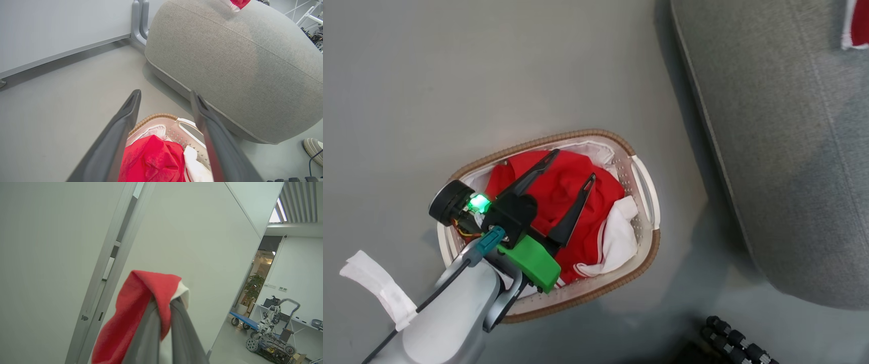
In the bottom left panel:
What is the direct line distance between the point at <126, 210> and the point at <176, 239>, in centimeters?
20.3 centimeters
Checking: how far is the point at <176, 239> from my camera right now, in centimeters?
47.1 centimeters
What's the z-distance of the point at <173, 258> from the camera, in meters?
0.490 meters
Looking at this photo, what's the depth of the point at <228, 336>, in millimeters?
1612 millimeters
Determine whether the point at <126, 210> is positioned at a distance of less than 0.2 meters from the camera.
no
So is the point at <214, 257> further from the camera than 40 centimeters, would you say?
yes
